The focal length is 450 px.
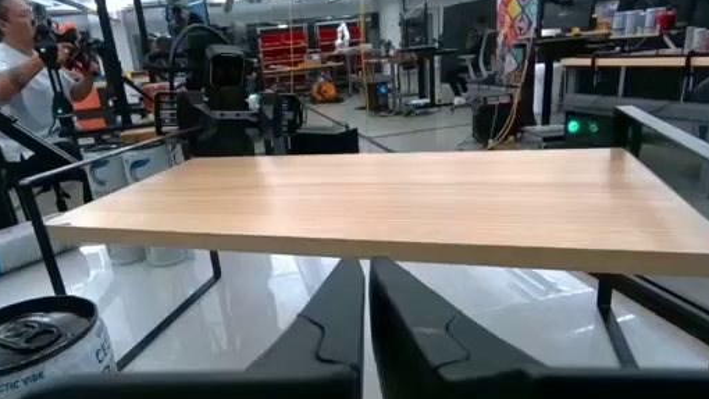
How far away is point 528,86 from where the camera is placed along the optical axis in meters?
4.08

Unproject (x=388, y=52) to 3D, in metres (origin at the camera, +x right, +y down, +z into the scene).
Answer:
(0.362, -1.608, 4.991)

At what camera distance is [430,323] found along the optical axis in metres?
0.07

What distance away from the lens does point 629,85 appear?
3.53 meters

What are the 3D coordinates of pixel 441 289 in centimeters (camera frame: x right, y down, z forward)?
(9.1, 9.5, 48.2)

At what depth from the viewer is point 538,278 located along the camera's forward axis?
48.8cm

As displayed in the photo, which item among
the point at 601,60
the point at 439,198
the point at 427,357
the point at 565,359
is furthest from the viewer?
the point at 601,60

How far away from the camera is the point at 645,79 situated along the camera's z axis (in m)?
3.42

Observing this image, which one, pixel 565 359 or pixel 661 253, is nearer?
pixel 661 253

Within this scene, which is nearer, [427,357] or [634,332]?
[427,357]

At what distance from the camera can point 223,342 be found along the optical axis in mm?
411

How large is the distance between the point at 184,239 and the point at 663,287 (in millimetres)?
425

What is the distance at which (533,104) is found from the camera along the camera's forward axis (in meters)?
4.16

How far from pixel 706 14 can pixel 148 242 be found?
3.77 metres

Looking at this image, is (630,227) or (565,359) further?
(565,359)

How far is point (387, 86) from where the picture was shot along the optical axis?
516.0 cm

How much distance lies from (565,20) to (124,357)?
4.27 meters

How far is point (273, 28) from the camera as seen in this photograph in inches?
187.30

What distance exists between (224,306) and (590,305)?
36.1 centimetres

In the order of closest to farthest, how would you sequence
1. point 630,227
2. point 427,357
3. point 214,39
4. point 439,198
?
point 427,357
point 630,227
point 439,198
point 214,39

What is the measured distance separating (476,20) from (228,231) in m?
5.42

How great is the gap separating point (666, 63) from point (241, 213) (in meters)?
3.29

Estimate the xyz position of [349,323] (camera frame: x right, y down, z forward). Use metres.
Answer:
(-0.001, 0.020, 0.071)
